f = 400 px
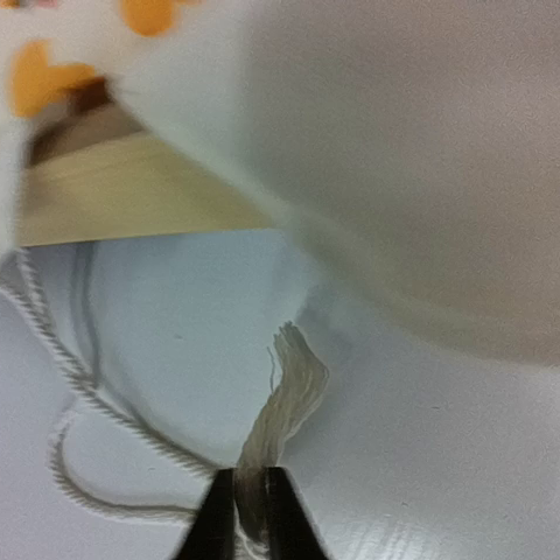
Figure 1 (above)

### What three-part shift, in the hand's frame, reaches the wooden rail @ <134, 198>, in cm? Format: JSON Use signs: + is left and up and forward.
{"left_cm": 2.5, "up_cm": 6.7, "forward_cm": 2.3}

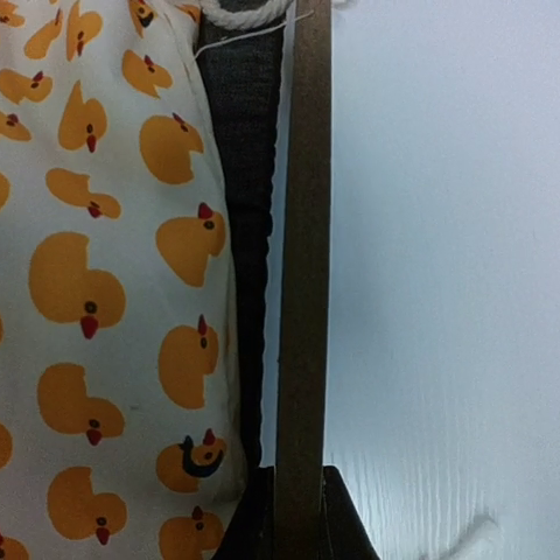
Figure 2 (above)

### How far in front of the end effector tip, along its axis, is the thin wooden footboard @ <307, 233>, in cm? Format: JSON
{"estimate_cm": 1.6}

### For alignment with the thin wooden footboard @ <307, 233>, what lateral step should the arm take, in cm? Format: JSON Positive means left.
{"left_cm": -0.3}

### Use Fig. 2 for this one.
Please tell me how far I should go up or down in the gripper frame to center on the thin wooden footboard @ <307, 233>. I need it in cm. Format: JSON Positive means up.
{"up_cm": 6.1}

